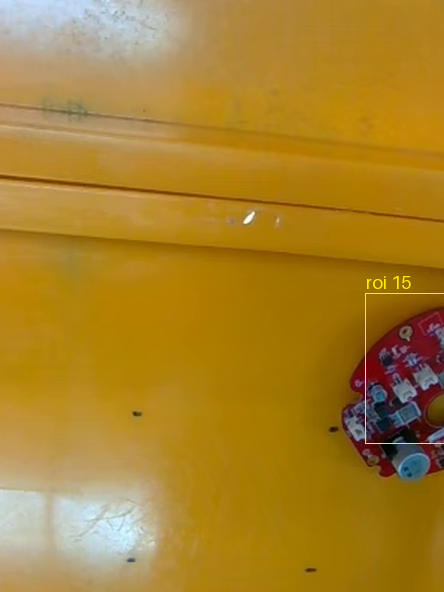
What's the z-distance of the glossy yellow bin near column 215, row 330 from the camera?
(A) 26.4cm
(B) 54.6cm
(A)
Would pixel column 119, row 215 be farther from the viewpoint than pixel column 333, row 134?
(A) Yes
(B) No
(B)
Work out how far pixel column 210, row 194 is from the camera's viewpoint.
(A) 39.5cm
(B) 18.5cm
(B)
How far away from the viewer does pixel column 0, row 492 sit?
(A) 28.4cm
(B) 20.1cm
(A)
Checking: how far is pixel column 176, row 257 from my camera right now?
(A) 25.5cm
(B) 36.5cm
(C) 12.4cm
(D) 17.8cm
(A)
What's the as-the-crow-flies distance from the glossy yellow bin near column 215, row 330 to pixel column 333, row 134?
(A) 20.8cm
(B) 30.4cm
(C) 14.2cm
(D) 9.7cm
(D)
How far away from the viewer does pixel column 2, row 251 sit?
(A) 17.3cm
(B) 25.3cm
(B)
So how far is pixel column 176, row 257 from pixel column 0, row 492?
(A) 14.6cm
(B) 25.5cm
(A)
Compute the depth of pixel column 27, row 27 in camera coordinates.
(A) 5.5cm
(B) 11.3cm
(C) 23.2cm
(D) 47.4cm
(C)
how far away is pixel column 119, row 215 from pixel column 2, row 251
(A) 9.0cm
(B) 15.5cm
(A)
